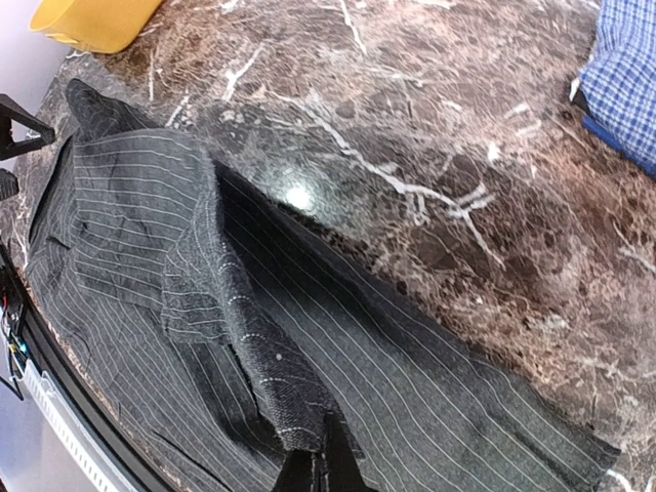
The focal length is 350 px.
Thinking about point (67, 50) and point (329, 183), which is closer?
point (329, 183)

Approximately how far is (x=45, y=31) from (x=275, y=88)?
34.9cm

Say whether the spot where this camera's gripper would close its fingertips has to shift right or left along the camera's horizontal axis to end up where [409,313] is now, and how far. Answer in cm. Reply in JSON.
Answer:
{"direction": "right", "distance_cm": 5.5}

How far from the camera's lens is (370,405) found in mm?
206

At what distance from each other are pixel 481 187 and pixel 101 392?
387 millimetres

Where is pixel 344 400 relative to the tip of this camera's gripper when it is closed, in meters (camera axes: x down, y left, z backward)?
(0.050, -0.017, -0.123)

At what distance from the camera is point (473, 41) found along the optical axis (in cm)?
22.8

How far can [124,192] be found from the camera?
280 millimetres

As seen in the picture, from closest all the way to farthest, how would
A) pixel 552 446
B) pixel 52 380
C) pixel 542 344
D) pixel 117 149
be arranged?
pixel 552 446
pixel 542 344
pixel 117 149
pixel 52 380

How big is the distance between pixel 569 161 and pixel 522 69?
0.263ft

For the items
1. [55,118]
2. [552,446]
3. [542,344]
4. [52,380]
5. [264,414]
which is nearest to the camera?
[552,446]

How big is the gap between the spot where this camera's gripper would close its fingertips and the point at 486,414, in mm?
133

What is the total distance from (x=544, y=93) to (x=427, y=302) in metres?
0.177

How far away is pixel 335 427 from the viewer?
3.17 inches

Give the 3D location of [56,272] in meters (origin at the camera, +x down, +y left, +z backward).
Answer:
(0.030, 0.309, -0.335)

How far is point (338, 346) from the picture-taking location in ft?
0.729

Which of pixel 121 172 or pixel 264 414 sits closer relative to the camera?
pixel 264 414

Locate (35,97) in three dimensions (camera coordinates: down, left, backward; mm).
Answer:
(-290, 552, -486)

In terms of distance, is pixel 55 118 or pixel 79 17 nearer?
pixel 79 17

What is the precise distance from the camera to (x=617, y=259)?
0.175m

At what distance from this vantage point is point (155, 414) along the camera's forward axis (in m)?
0.265

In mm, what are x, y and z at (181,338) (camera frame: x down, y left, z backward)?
(74, 109, -260)

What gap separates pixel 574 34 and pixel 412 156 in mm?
186

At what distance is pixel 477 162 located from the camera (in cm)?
21.8

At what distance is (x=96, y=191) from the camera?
298 mm

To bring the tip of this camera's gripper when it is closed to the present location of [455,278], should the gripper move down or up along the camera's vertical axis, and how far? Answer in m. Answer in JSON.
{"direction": "up", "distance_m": 0.032}

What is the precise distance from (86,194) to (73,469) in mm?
356
